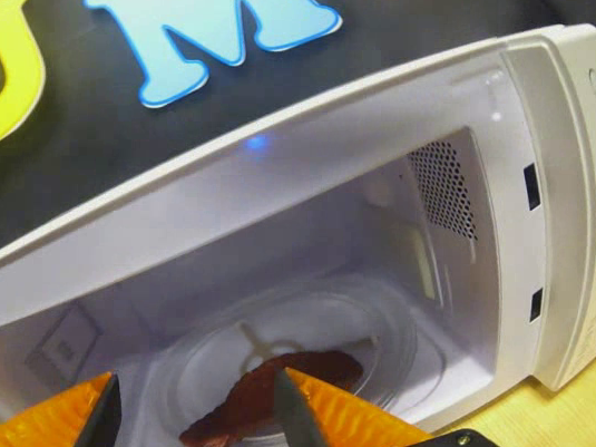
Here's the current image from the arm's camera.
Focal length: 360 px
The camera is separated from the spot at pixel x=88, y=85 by forty-four centimetres.
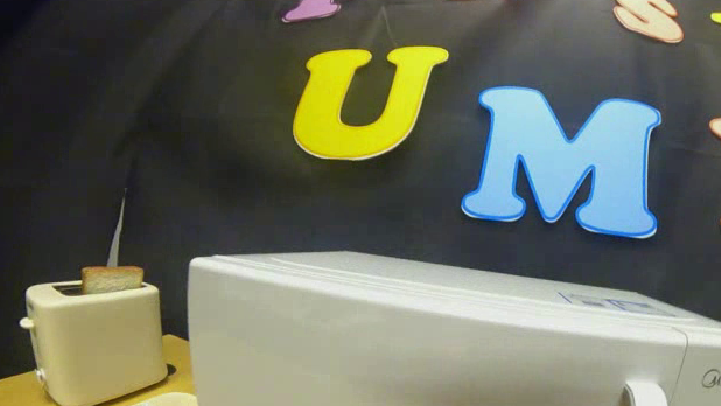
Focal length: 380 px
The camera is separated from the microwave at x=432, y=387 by seventeen centimetres.
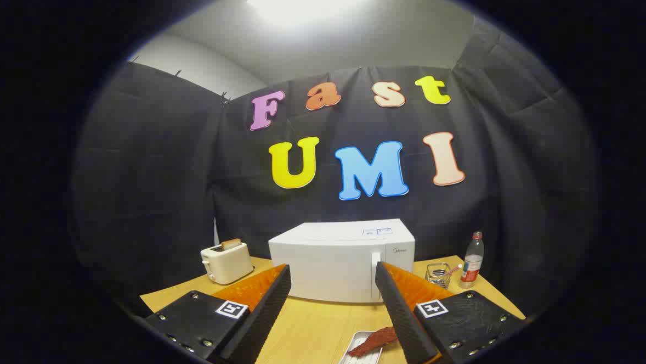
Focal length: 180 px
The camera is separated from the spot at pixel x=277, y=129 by one hundred six centimetres.
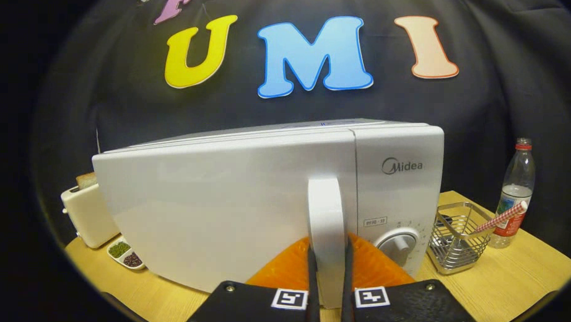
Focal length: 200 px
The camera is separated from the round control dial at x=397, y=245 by twelve centimetres.
